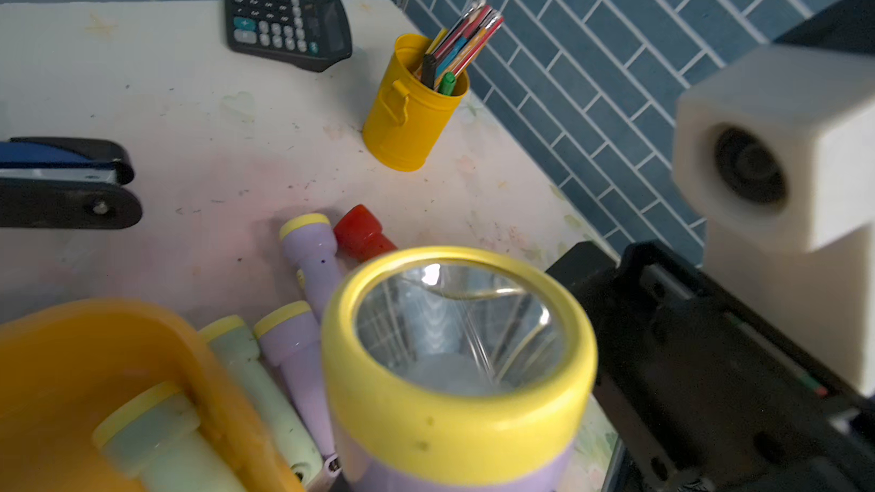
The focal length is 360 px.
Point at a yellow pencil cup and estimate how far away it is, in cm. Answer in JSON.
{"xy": [408, 117], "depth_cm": 39.9}
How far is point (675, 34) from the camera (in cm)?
49.6
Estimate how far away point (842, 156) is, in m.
0.062
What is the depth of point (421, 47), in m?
0.417
